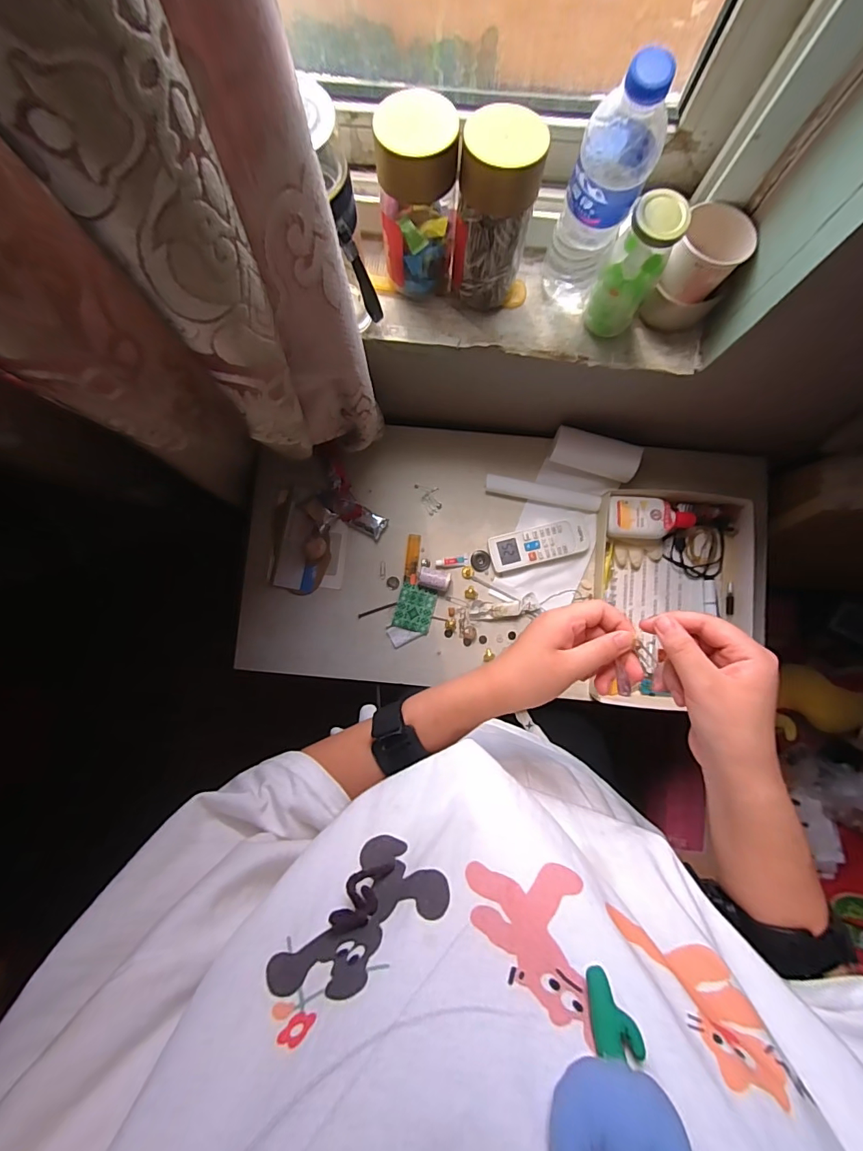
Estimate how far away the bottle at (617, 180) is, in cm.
42.0
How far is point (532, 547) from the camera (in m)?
0.683
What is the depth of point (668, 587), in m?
0.654
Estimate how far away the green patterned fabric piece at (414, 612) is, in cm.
68.9
